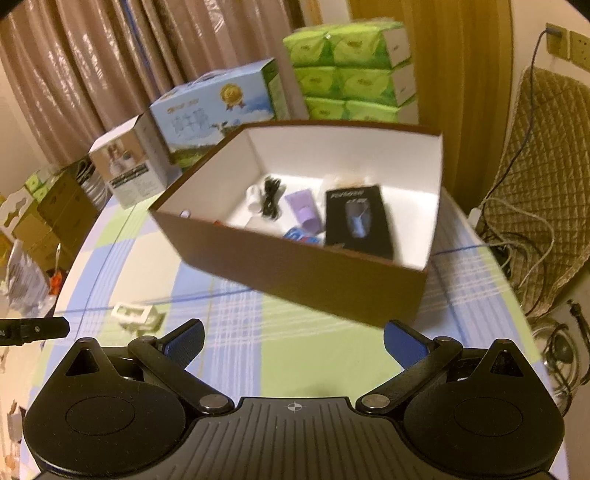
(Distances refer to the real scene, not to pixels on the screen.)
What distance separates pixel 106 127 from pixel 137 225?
1.212m

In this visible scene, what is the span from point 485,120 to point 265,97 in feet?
2.183

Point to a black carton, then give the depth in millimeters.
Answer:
(356, 219), 331 millimeters

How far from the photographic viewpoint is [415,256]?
0.330 metres

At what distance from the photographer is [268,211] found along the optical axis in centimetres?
44.1

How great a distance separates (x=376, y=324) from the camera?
0.277 meters

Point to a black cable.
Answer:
[271,201]

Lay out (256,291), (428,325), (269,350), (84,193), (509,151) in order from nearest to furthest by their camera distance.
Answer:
1. (428,325)
2. (269,350)
3. (256,291)
4. (509,151)
5. (84,193)

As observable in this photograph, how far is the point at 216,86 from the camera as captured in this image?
449mm

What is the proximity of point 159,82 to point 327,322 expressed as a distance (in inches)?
56.36

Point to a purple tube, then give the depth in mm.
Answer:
(305, 210), 389 mm

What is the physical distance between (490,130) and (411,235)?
65.7 cm

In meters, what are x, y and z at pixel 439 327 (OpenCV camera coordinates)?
(0.158, 0.078, 0.263)

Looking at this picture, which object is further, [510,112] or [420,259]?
[510,112]

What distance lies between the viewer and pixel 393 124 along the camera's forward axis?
33.8 centimetres

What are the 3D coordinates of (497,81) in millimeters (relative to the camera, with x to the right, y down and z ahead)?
(596, -509, 515)

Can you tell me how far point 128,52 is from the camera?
0.943 m

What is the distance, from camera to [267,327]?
318mm

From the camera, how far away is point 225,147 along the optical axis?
43.1 cm

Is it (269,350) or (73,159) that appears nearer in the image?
(269,350)
